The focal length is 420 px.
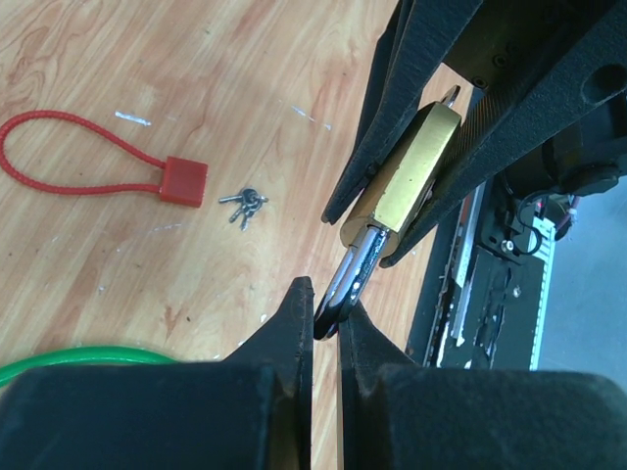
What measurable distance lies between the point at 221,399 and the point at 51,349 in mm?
305

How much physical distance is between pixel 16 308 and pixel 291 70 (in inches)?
11.56

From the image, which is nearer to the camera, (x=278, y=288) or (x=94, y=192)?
(x=94, y=192)

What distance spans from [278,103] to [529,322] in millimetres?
353

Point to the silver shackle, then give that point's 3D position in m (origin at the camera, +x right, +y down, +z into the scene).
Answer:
(355, 273), at (0.011, 0.010, 0.113)

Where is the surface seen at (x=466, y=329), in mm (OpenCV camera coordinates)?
(156, 96, 422)

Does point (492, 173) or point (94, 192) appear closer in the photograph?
point (492, 173)

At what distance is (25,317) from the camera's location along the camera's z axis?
0.922ft

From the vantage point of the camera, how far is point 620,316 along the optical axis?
0.521 m

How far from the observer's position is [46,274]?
0.290 m

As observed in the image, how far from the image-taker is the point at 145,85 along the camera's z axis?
344 mm

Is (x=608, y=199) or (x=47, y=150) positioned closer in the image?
(x=47, y=150)

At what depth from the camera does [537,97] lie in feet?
0.340

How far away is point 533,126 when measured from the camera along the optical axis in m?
0.108

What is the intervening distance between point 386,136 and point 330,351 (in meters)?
0.273

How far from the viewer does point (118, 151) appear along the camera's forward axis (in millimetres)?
326

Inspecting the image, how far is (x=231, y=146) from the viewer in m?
0.363

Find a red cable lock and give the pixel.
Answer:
(181, 182)

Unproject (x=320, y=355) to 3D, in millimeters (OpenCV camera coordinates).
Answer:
(6, 102, 356)
